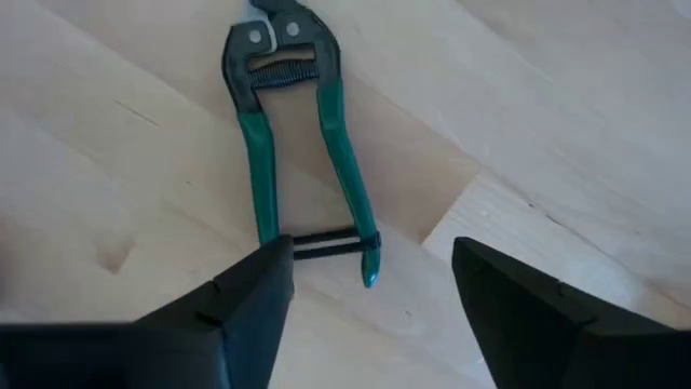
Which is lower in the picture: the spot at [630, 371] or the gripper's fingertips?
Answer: the spot at [630, 371]
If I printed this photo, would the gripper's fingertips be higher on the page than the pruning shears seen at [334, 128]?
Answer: no
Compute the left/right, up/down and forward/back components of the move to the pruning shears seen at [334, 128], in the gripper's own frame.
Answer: left: 0.6 in, then up: 1.2 in, then forward: 1.7 in
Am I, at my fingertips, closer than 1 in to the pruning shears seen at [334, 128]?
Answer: no
